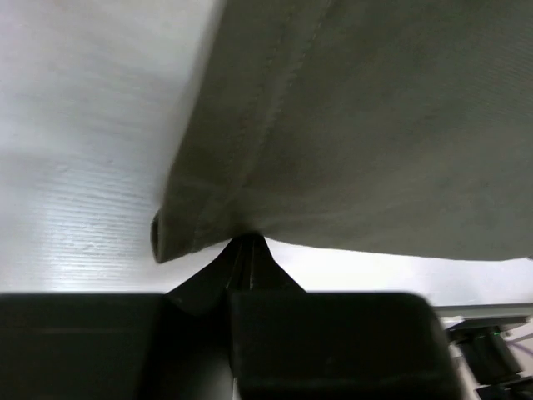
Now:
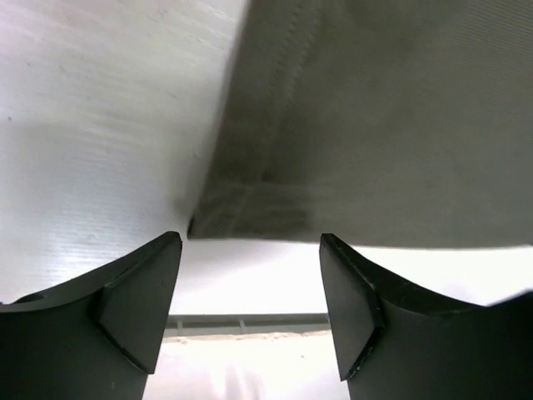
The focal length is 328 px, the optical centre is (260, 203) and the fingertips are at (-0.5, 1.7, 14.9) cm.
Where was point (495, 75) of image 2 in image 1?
out of view
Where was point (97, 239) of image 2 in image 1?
[95, 249]
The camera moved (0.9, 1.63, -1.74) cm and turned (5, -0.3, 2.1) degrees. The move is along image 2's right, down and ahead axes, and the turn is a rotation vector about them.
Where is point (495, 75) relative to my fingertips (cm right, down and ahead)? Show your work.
Match in image 1: out of view, so can't triangulate
Depth by eye: about 13.1 cm
Right of the camera: about 9.6 cm
Down from the camera: about -5.2 cm
From the fingertips = (right, down, depth) - fingertips = (9.6, -5.2, 13.1) - (-0.5, 1.7, 14.9) = (10.1, -6.9, -1.8) cm
Between the fingers? no
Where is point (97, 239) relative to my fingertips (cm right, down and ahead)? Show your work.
Match in image 1: (95, 249)
Lens distortion: small
With the camera's turn undone = (95, 249) rotated by (-5, 0.3, -2.1) degrees = (97, 285)
Shift in y = 285 - 239 = 46 px
Pixels from centre = 285 - 203 = 82 px
Depth = (focal length * move down - pixels from centre * move ahead) / shift = (328 * 1.63 - 82 * (-1.74)) / 46 = (534.64 - (-142.68)) / 46 = 677.32 / 46 = 14.7 cm
Right of the camera = (x - centre x) * depth / focal length = (97 - 260) * 14.7 / 328 = -7.3 cm
Down from the camera = (y - centre y) * depth / focal length = (239 - 203) * 14.7 / 328 = 1.6 cm
From the fingertips = (right, down, depth) - fingertips = (-7.3, 1.6, 14.7) - (-0.5, 1.7, 14.9) = (-6.8, -0.1, -0.2) cm
Between the fingers? no
